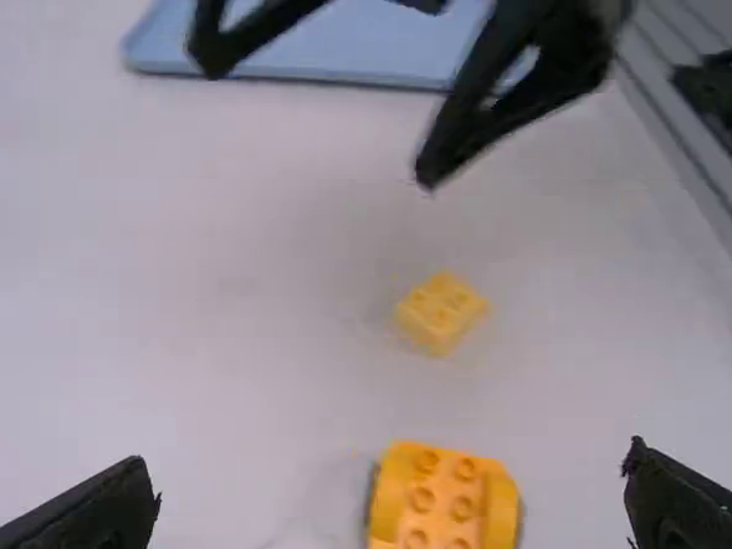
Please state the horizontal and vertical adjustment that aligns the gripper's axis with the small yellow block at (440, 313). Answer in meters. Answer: Shift 0.028 meters to the right and 0.046 meters down.
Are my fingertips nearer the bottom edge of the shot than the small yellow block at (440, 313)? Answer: Yes.
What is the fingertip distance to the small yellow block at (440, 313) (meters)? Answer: About 0.168 meters straight-line.
